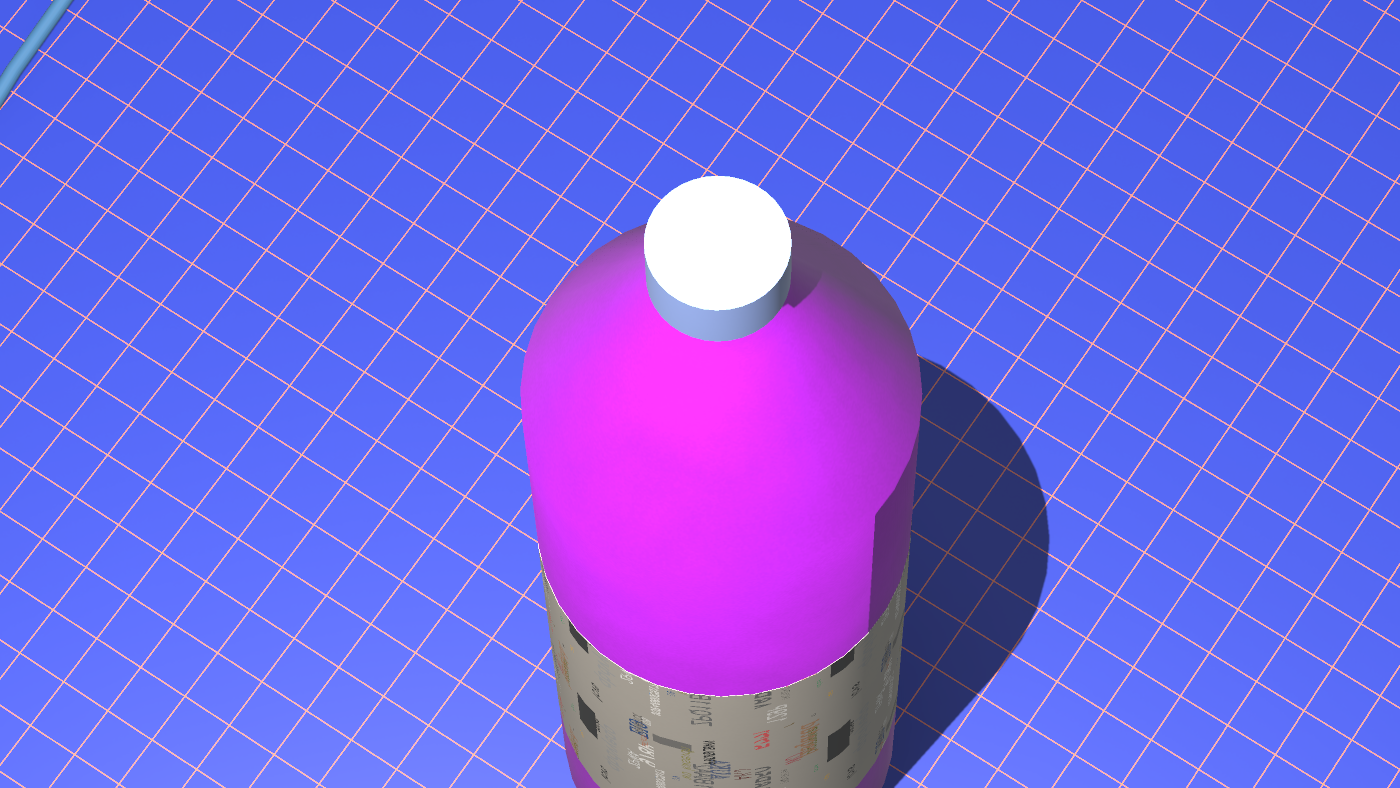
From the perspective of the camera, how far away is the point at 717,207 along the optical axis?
919mm

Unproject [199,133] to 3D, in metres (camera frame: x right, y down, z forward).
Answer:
(-0.141, -0.073, 1.273)

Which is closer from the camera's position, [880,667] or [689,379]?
[689,379]

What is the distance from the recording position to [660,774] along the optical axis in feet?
3.633

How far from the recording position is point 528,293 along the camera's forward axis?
4.109 ft

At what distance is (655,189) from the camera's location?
1264 millimetres

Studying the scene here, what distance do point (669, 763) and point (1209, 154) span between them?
0.903 ft

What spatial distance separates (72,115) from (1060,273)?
0.282 meters

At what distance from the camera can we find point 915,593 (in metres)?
1.217

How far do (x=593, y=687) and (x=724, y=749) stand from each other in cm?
3.5

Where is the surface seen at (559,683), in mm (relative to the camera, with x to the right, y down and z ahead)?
(-35, 72, 1126)

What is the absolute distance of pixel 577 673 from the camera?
1084mm

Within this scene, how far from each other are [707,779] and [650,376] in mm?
188

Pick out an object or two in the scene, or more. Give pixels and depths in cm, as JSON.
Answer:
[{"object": "bottle", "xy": [723, 500], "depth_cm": 95.7}]

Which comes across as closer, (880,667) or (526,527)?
(880,667)

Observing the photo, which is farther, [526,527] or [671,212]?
[526,527]

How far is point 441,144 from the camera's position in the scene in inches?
50.02

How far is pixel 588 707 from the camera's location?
3.605 ft
